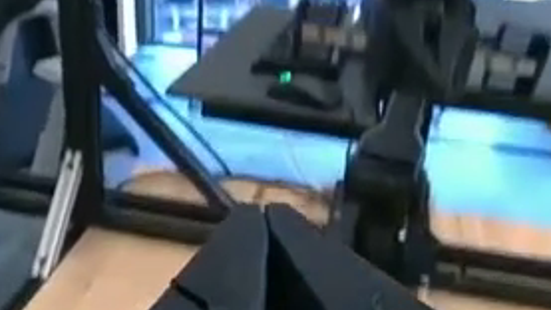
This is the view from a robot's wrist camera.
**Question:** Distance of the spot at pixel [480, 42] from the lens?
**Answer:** 0.490m

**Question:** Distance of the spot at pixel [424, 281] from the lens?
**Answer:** 0.758m

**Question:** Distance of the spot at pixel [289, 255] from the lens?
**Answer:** 0.086m

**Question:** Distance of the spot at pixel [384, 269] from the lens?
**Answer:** 0.764m

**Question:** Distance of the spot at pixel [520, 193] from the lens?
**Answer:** 2.691m

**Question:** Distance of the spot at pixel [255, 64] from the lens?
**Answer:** 1.200m

